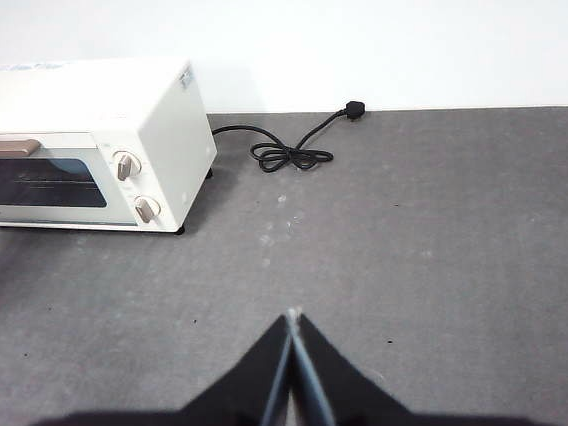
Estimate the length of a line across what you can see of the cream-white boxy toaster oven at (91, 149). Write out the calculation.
Real span ≈ 25.7 cm
Edges: (91, 60), (91, 228)
Apparent span = 228 - 60 = 168 px
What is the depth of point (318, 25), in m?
0.79
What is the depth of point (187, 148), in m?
0.68
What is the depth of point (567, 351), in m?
0.50
